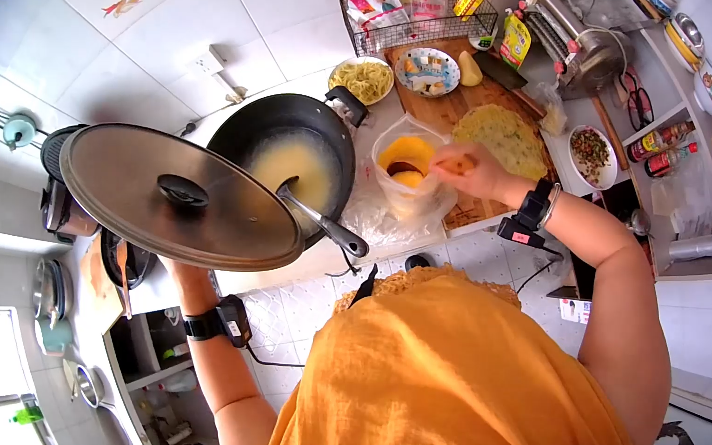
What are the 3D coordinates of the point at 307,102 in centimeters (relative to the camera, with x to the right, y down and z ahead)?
(-10.5, -25.3, 56.3)

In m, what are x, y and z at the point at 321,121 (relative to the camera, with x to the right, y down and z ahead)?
(-0.075, -0.214, 0.578)

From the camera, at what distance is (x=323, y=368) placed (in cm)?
26.6

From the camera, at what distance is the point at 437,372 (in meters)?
0.21

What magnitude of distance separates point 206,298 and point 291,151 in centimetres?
40.3

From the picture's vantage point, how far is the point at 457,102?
2.287 feet

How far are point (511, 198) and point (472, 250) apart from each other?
106.0 cm

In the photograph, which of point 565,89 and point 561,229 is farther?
point 565,89

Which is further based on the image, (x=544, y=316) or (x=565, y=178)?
(x=544, y=316)

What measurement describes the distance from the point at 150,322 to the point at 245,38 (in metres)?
1.40

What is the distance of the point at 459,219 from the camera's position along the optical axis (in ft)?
2.13

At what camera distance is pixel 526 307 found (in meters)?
1.25

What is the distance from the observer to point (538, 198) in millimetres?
320

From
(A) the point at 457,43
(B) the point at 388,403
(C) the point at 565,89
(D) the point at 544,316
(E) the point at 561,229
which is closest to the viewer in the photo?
(B) the point at 388,403

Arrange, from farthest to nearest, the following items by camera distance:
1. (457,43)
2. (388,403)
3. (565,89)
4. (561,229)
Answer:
(457,43), (565,89), (561,229), (388,403)

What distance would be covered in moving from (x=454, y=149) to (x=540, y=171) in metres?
0.43

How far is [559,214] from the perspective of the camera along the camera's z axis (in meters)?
0.30

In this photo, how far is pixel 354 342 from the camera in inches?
11.08

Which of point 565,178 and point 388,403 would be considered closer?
point 388,403

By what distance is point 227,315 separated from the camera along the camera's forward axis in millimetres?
321

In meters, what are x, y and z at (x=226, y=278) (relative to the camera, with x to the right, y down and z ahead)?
(-0.325, 0.140, 0.651)

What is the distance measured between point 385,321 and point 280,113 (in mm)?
502

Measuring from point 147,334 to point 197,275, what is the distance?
133.4 centimetres
